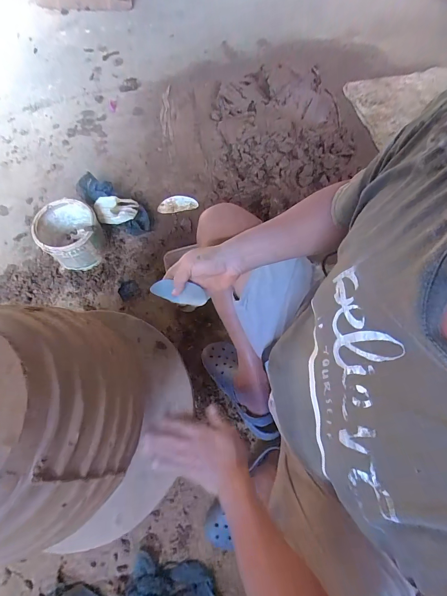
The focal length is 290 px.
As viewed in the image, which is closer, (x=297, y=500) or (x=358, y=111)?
(x=297, y=500)

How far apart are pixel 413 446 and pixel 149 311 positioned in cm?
78.4

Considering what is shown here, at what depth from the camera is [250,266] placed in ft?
1.646

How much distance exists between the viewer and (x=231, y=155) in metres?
1.012

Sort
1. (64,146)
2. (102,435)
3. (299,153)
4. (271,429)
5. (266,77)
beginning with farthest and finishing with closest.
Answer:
(64,146) → (266,77) → (299,153) → (271,429) → (102,435)

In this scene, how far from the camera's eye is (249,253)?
0.478 metres

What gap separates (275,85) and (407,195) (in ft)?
3.480

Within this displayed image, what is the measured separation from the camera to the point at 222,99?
1028mm

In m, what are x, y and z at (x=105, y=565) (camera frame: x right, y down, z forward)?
(-0.270, 0.614, 0.676)

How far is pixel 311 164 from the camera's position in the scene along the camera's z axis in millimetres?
887

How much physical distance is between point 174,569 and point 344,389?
70.4 centimetres

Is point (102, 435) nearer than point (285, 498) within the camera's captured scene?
Yes

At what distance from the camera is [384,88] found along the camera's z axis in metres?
1.146

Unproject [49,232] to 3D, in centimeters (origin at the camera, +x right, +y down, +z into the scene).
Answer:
(-53.2, -20.0, 90.2)

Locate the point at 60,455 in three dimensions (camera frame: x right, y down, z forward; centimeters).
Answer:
(-14.9, 14.4, 27.0)

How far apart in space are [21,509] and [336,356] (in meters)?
0.311

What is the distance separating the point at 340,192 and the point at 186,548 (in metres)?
0.822

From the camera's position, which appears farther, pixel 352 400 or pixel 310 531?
pixel 310 531

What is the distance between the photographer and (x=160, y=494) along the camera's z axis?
19.53 inches

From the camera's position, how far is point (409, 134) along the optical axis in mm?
256

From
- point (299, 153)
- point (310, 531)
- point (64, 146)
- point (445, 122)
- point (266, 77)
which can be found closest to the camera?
point (445, 122)

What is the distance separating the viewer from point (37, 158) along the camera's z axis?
3.533 ft

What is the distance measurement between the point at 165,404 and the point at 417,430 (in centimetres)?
44.2
